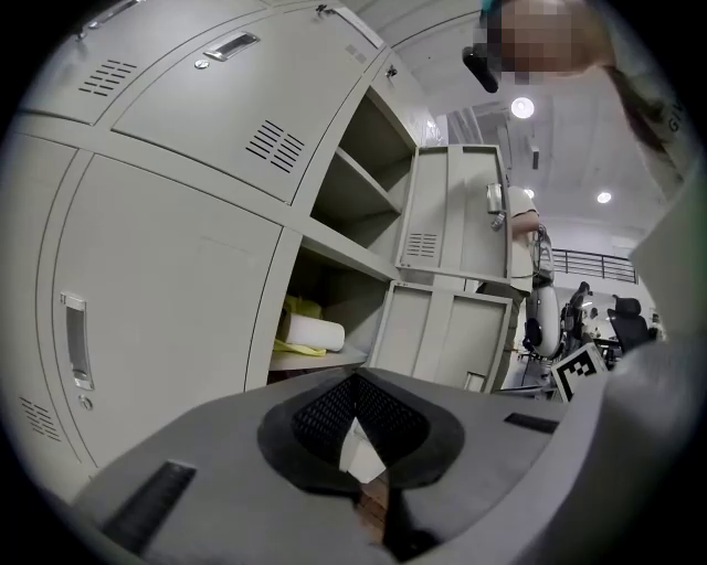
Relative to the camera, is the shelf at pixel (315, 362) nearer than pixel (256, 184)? Nope
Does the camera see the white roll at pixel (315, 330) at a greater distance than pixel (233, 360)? Yep
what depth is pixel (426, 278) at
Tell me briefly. 17.0 inches, roughly.
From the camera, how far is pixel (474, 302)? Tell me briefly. Approximately 11.5 inches.
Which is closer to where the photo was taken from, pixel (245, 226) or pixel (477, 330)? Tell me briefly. Pixel (245, 226), it seems.
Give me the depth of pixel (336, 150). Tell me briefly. About 11.9 inches from the camera.
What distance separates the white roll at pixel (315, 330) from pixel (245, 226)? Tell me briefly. 9.7 inches
